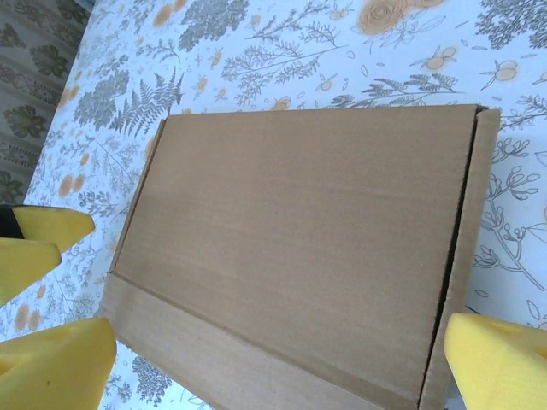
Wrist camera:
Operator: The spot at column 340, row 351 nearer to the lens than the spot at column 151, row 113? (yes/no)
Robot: Yes.
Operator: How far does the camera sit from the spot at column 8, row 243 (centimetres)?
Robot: 18.7 centimeters.
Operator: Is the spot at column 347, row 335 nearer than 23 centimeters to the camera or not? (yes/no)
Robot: Yes.
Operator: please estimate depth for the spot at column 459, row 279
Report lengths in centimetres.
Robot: 15.6 centimeters.
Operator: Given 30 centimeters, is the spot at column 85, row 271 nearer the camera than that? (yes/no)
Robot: No.
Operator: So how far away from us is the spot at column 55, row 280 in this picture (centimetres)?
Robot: 45.9 centimeters.
